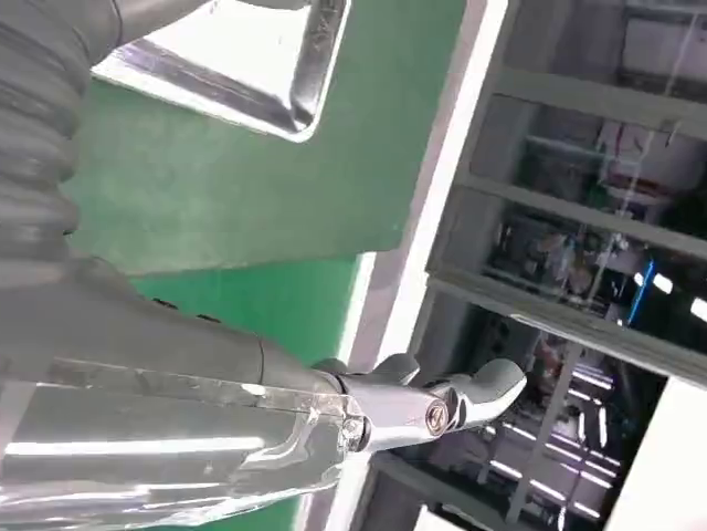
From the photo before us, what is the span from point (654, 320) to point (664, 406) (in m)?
0.506

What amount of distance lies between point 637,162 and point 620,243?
1.604 ft

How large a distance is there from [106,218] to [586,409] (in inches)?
118.71

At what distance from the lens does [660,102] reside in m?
2.554

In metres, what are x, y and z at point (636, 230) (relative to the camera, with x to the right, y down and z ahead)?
(1.646, -0.203, 2.626)

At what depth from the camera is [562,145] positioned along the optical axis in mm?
2824

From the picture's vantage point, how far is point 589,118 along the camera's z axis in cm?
276.1

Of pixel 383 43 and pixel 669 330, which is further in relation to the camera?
pixel 669 330

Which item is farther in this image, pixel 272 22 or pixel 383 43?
pixel 383 43

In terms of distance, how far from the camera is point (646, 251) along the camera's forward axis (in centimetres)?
262.3

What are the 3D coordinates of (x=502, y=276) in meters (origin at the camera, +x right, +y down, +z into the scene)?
(0.945, 0.066, 2.960)

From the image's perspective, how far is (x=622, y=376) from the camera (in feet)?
8.689

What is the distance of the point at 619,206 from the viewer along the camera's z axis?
8.822 feet

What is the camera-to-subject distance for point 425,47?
573 millimetres

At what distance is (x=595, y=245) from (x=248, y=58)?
289.7 centimetres

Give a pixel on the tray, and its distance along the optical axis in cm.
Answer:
[252,66], 26.5 cm

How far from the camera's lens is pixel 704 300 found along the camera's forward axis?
2.496 meters
